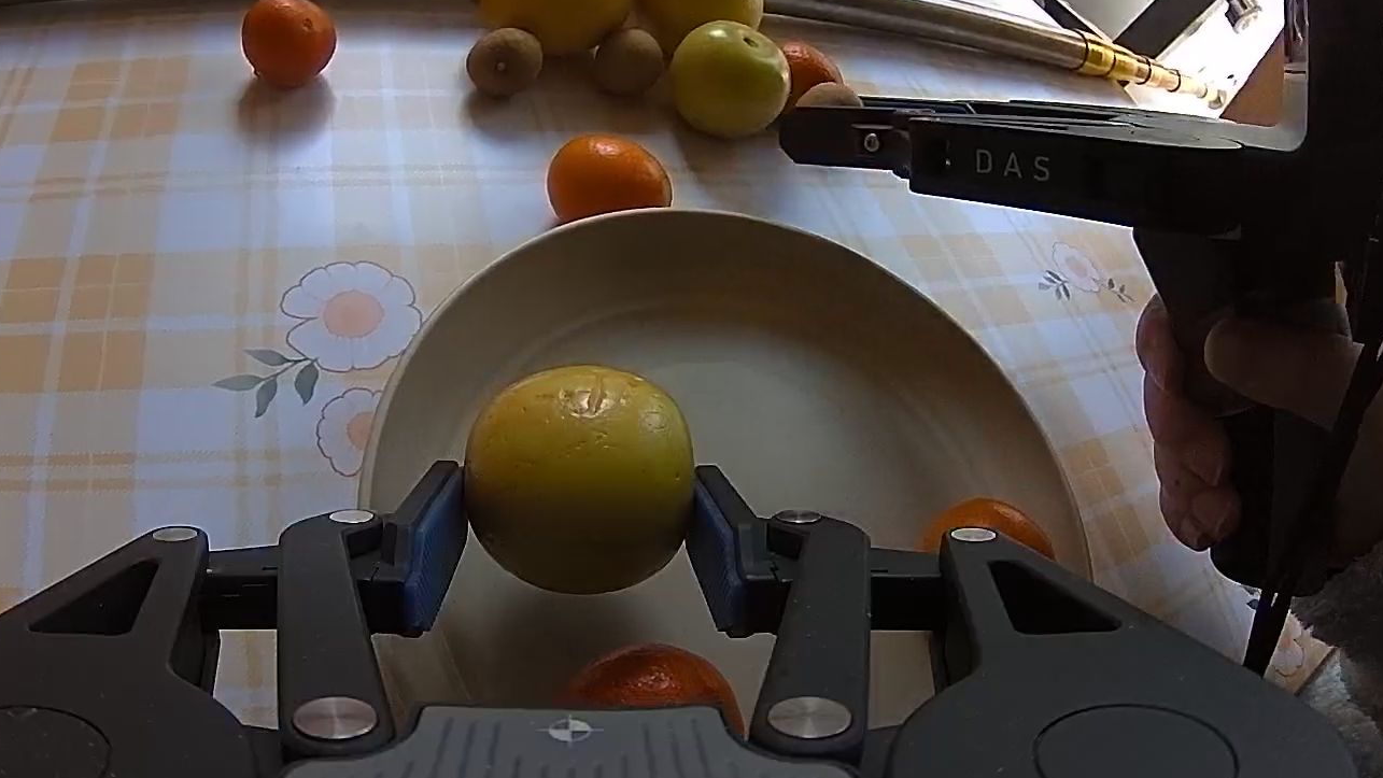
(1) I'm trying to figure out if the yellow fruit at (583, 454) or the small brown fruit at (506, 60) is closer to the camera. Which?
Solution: yellow fruit
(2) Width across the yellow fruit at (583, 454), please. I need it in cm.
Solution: 3.9
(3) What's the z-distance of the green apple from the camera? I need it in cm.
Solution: 29.0
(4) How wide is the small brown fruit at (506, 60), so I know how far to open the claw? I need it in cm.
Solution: 2.8
